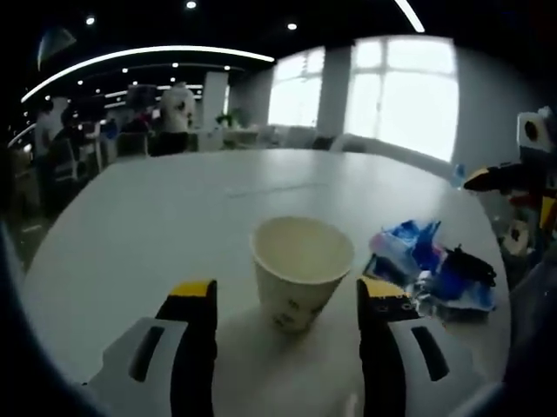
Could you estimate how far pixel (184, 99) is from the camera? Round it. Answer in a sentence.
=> In camera coordinates, pixel (184, 99) has a depth of 187 centimetres.
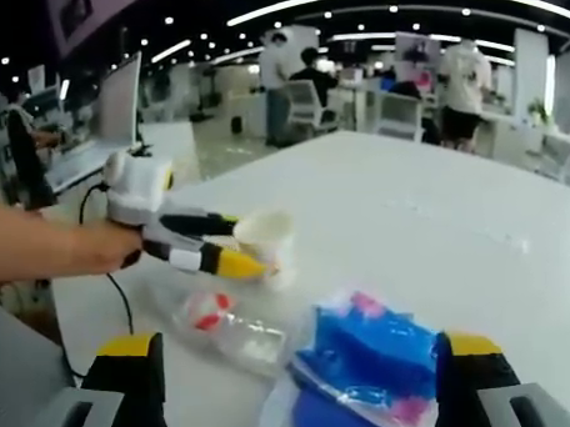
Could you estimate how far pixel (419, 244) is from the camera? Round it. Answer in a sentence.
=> In camera coordinates, pixel (419, 244) has a depth of 38 centimetres.
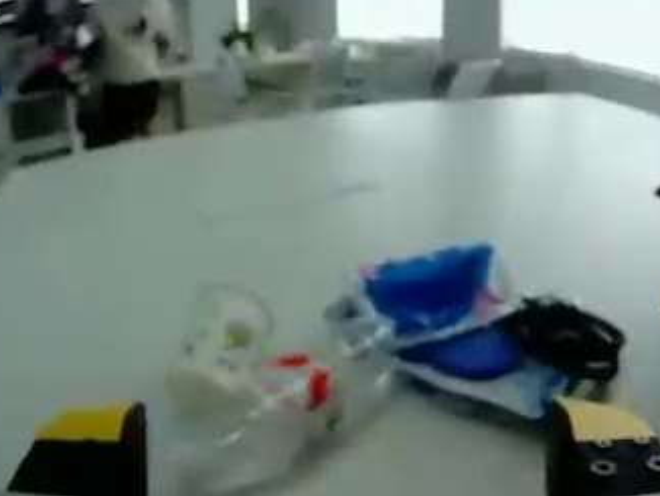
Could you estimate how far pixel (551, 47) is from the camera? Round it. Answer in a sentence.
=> In camera coordinates, pixel (551, 47) has a depth of 231 centimetres.
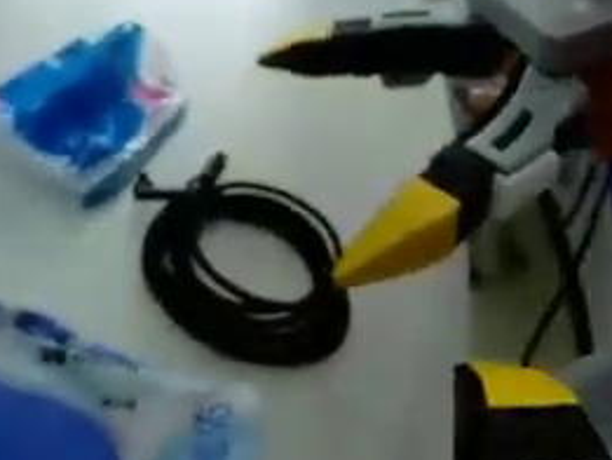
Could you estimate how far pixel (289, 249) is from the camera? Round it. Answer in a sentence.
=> In camera coordinates, pixel (289, 249) has a depth of 28 centimetres.
